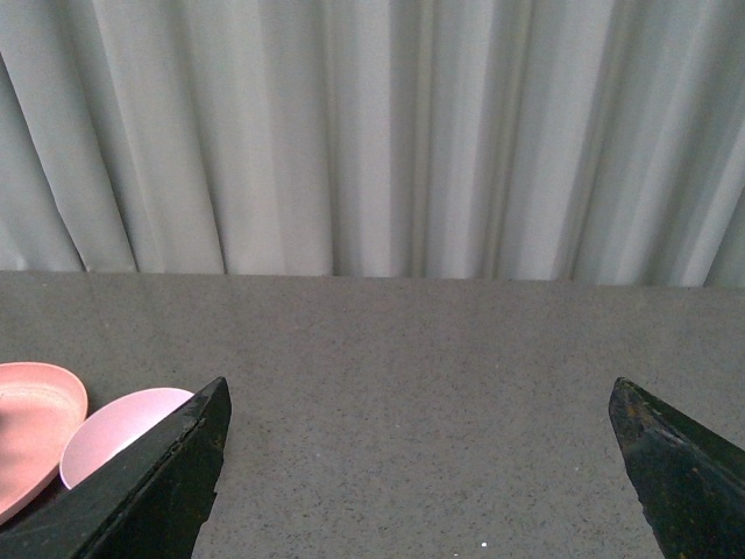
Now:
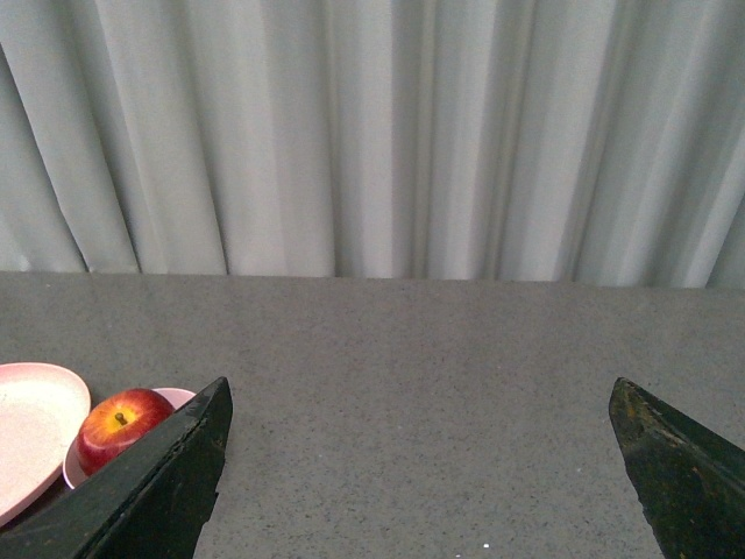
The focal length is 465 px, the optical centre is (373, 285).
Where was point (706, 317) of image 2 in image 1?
[703, 315]
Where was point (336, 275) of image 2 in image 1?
[335, 274]
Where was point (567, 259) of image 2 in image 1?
[565, 257]
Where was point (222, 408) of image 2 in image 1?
on the gripper
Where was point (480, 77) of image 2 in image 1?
[478, 76]
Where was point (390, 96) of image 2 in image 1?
[388, 94]
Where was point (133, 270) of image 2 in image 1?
[130, 270]
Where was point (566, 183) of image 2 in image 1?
[564, 182]
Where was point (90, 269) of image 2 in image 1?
[87, 269]
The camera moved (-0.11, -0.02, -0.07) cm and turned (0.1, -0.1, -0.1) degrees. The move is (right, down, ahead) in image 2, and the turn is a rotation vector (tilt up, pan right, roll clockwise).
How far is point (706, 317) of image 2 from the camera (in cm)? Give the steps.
Same point in image 1: (703, 315)
Lens distortion: small
With the camera's turn undone = (703, 315) rotated by (-0.1, 0.1, 0.1) degrees = (704, 316)
Parallax in x = 704 - 706 = -2 px, too small to triangulate
Depth by eye ≈ 63.6 cm
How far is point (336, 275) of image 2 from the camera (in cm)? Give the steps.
Same point in image 1: (335, 274)
Lens distortion: small
With the camera's turn undone = (335, 274) rotated by (-0.1, 0.1, 0.1) degrees = (336, 275)
Parallax in x = 336 - 336 = 0 px, too small to triangulate
Depth by eye ≈ 76.4 cm
